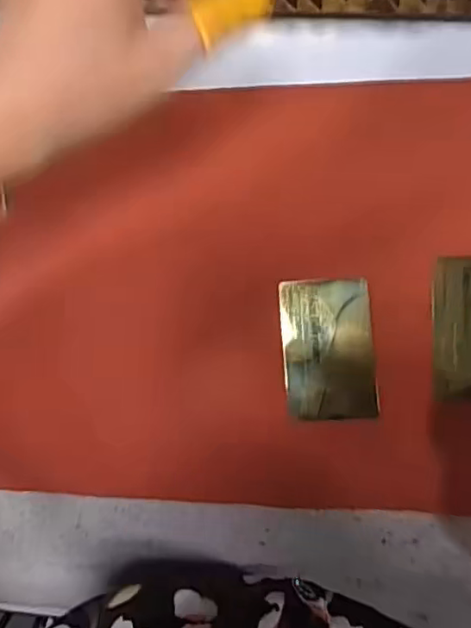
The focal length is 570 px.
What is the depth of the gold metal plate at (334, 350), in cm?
34.6
